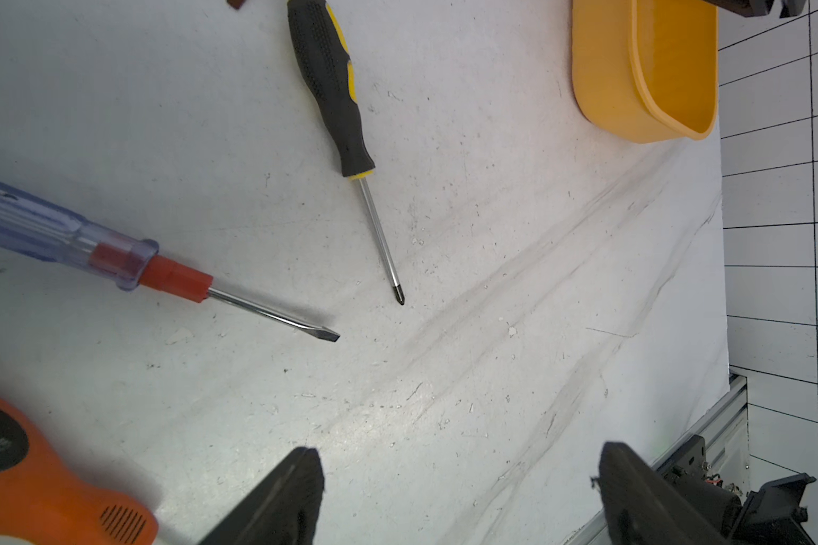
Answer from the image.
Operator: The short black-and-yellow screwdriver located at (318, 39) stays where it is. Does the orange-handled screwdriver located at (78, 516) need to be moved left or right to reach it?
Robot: right
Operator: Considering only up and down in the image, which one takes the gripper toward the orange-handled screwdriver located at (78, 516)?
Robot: down
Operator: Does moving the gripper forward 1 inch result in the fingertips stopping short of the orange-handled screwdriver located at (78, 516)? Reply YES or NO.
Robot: NO
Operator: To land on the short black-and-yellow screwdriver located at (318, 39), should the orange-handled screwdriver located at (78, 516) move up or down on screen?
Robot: up
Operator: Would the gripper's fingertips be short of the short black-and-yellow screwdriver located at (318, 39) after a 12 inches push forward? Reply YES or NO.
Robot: NO
